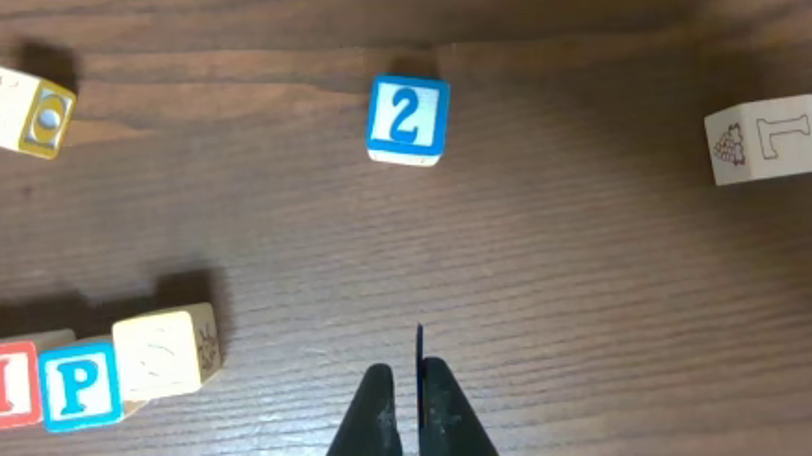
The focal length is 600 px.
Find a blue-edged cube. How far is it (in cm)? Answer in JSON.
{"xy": [408, 99], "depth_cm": 23.2}
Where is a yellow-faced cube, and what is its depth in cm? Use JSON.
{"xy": [165, 340], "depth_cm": 22.3}
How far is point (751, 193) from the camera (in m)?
0.261
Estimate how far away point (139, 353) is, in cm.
22.2
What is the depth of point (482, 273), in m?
0.258
